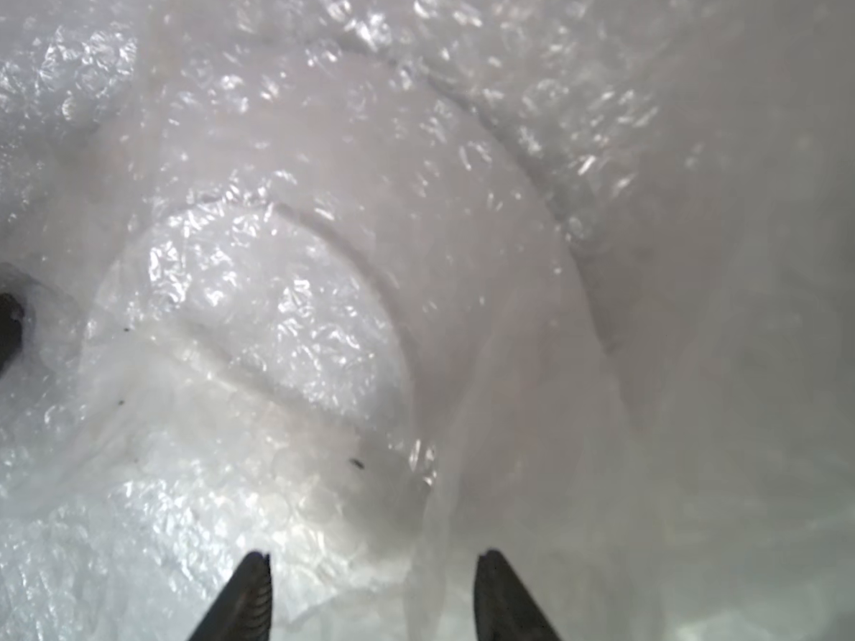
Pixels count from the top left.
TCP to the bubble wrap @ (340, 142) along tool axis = 0.069 metres.
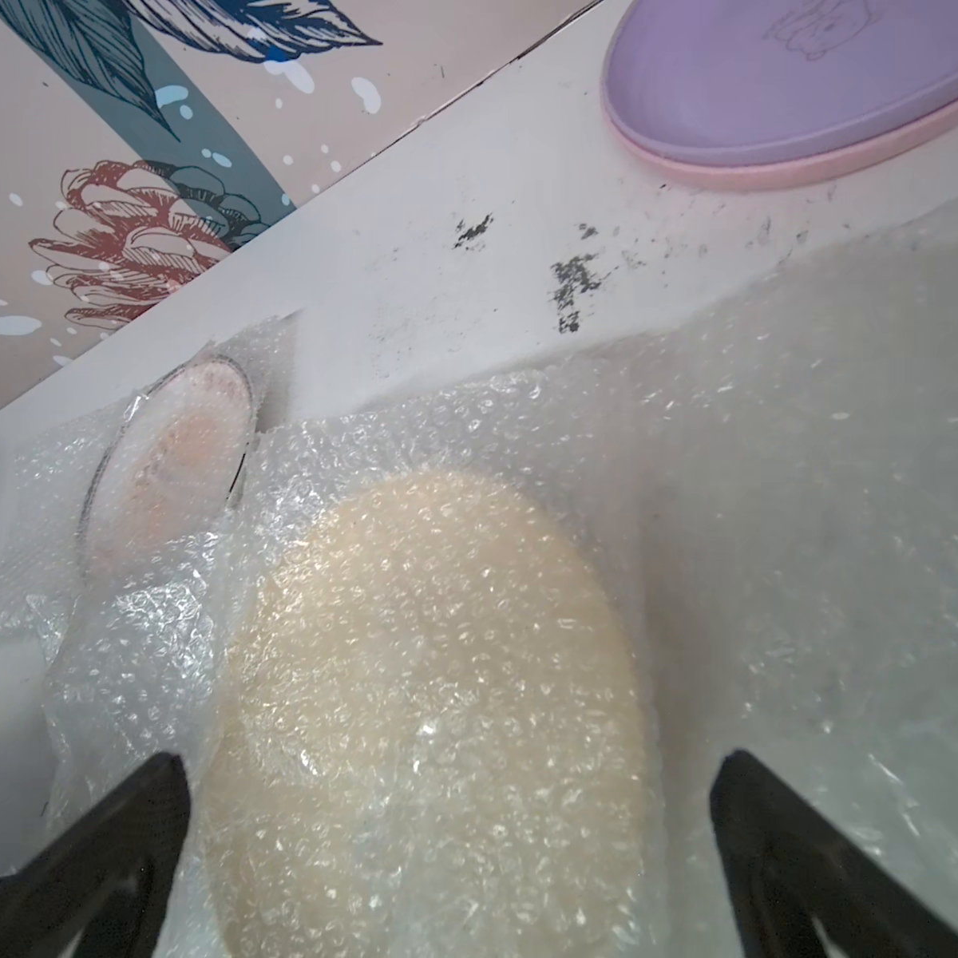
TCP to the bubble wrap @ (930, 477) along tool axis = 0.099 metres.
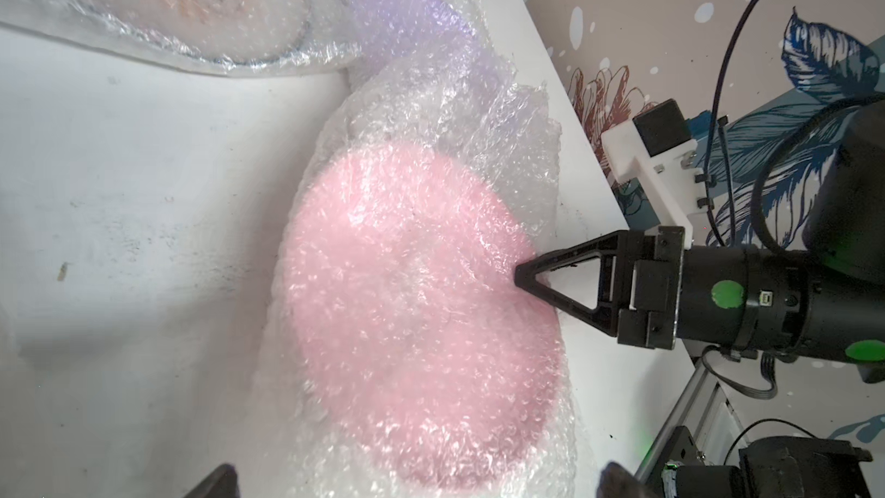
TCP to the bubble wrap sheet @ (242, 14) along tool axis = 0.237 metres.
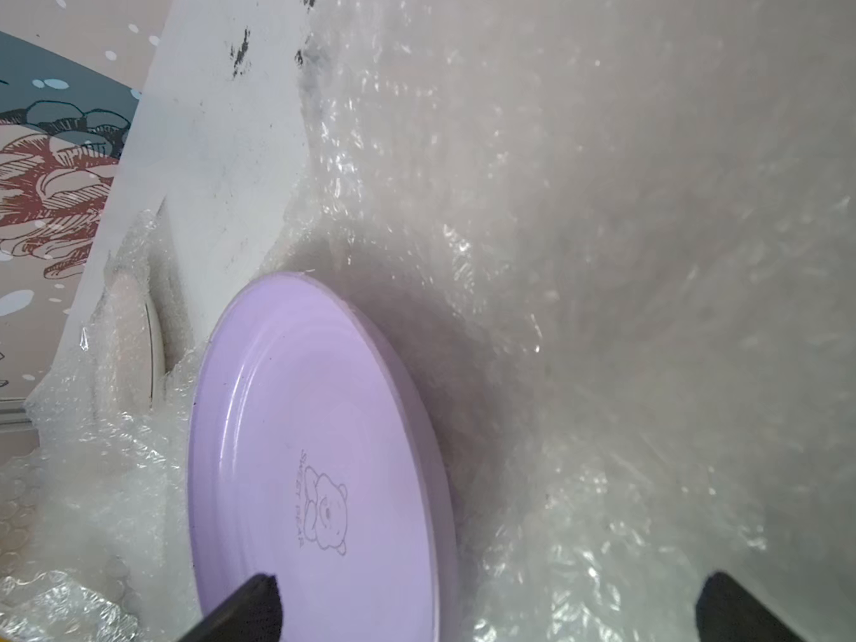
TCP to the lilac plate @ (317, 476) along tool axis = 0.097 metres.
